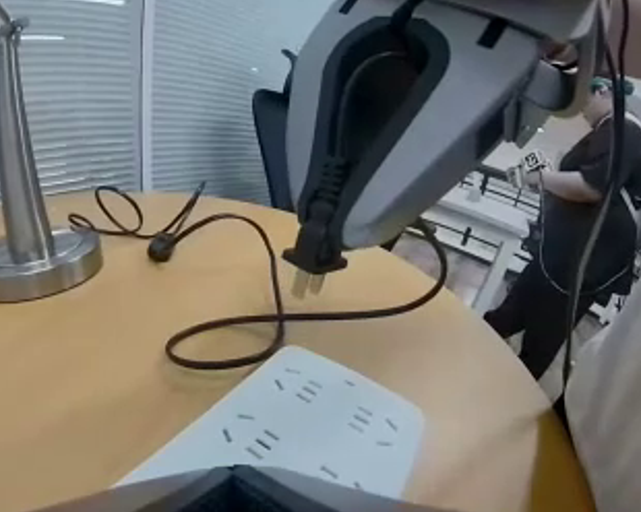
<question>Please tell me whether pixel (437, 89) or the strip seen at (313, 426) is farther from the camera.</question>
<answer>That's the strip seen at (313, 426).</answer>
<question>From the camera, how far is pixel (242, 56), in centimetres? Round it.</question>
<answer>Roughly 101 cm.</answer>
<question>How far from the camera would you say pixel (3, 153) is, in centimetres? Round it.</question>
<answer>That's 19 cm.</answer>
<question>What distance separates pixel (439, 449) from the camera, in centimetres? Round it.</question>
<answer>Somewhere near 16 cm.</answer>
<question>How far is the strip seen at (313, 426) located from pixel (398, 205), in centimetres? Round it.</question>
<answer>My estimate is 10 cm.</answer>
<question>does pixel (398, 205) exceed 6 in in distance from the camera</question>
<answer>Nope.</answer>
